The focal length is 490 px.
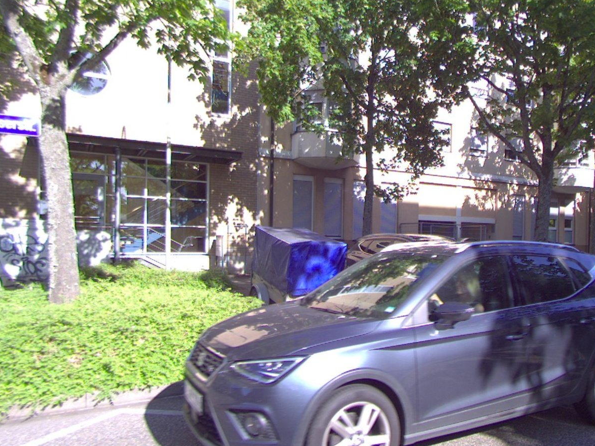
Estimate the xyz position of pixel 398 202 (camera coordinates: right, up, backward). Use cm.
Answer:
(448, 85, -2151)

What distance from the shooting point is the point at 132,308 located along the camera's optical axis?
6118 mm

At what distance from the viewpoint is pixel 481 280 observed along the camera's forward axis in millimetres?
3657

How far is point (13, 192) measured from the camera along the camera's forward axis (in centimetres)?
1562

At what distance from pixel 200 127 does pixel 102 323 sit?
13216mm

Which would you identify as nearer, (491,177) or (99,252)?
(99,252)

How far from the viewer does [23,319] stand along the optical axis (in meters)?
5.42

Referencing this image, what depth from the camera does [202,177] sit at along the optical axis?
1814cm

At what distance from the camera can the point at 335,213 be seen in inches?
800

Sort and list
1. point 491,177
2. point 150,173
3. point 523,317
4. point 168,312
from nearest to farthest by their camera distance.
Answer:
point 523,317 < point 168,312 < point 150,173 < point 491,177

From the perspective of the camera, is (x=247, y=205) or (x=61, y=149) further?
(x=247, y=205)

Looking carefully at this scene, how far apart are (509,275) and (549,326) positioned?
596 millimetres

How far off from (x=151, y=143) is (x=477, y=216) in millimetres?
15536

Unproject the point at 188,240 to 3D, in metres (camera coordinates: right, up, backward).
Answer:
(-4.39, -0.71, -20.62)

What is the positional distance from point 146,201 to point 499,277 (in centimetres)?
1777

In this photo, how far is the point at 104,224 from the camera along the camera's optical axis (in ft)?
54.6

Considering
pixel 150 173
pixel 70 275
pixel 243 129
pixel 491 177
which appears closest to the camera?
pixel 70 275

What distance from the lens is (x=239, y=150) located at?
18653 millimetres

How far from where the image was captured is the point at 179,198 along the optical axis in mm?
20510

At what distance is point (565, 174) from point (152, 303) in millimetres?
24314

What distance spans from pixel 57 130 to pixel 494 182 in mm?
21362

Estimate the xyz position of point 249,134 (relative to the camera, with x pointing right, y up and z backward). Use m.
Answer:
(-1.74, 3.13, -18.75)

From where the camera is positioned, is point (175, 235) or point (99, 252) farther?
point (175, 235)
